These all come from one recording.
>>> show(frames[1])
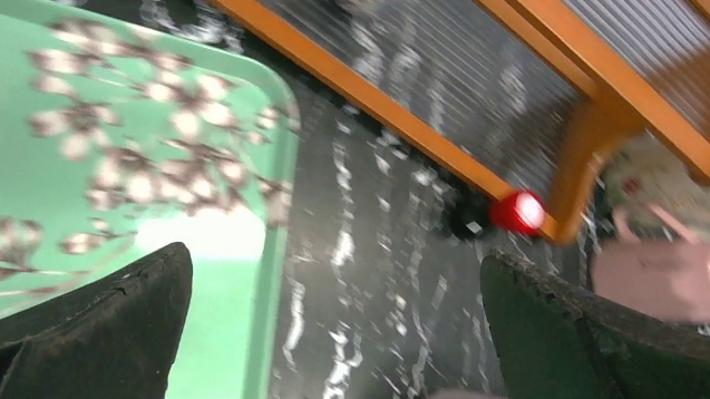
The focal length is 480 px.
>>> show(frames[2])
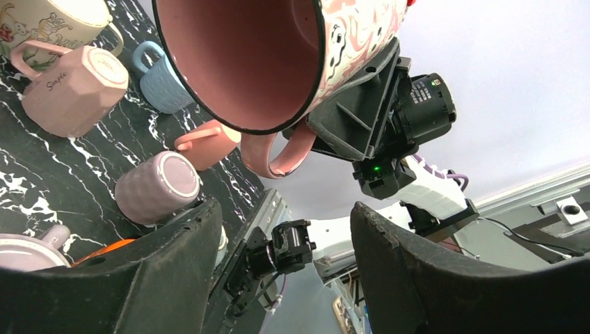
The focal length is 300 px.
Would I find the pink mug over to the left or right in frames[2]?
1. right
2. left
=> 2
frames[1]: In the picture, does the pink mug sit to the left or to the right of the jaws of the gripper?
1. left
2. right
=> 2
